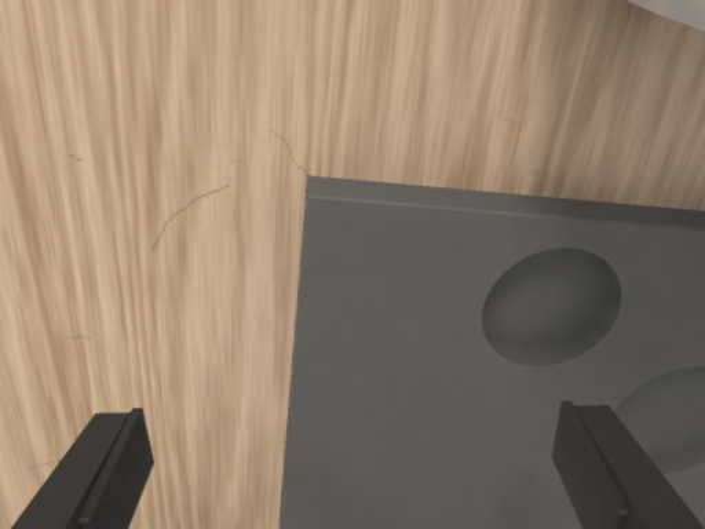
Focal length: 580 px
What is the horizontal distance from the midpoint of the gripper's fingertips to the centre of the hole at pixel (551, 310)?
0.048 m.
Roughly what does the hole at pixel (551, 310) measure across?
0.033 m.
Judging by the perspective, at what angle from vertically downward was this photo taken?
29 degrees.
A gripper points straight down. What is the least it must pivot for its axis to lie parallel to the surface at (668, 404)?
90 degrees.
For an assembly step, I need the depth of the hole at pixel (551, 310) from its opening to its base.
0.008 m.
